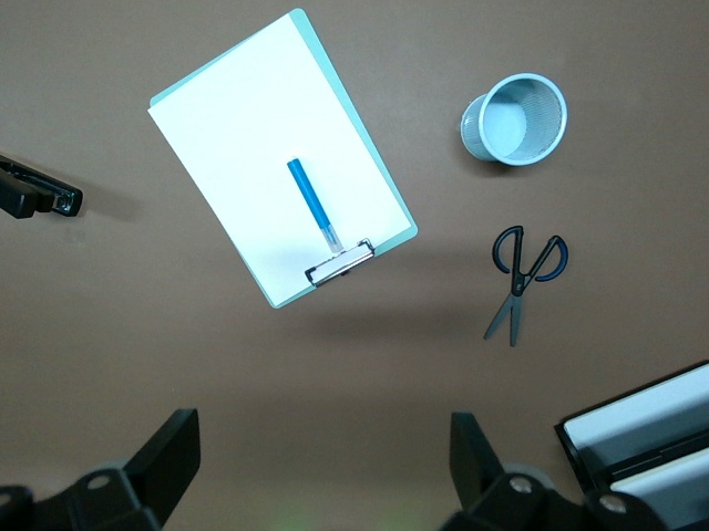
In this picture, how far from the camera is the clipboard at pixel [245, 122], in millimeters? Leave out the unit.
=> 532
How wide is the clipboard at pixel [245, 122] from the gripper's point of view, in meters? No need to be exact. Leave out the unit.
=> 0.22
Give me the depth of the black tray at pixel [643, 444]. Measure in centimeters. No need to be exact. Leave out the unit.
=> 58
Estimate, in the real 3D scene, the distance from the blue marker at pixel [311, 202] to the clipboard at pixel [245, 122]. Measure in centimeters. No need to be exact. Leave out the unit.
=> 13
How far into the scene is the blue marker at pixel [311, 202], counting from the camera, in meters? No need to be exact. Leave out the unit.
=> 0.54
